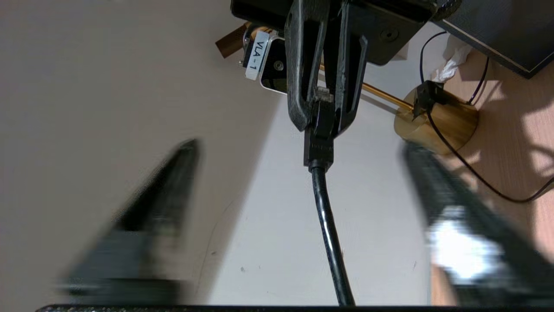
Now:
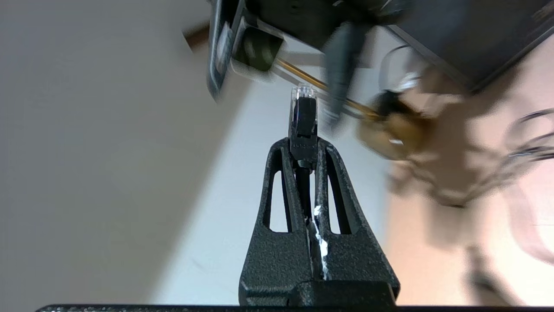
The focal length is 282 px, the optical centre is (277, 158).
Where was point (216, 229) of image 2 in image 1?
[257, 233]
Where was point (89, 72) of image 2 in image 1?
[131, 85]
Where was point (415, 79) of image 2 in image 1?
[457, 66]
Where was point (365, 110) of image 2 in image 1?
[406, 105]
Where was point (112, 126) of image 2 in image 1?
[154, 136]
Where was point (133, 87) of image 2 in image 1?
[171, 97]
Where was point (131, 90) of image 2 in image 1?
[170, 100]
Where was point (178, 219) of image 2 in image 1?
[220, 224]
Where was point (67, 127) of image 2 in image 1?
[114, 139]
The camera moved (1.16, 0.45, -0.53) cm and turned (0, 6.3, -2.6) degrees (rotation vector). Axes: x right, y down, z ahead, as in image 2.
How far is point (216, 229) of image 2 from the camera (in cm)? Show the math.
In image 1: (257, 233)
Lens distortion: small
Without the rotation = (257, 233) rotated by (0, -6.3, 2.6) degrees = (222, 232)
Parallax in x = 222 - 216 = 6 px, too small to triangulate
Depth by eye ≈ 45.3 cm
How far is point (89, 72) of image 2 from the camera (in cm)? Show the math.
In image 1: (131, 85)
Lens distortion: small
Without the rotation = (131, 85) rotated by (0, -6.3, 2.6) degrees = (93, 72)
Parallax in x = 93 - 89 = 4 px, too small to triangulate
Depth by eye ≈ 45.7 cm
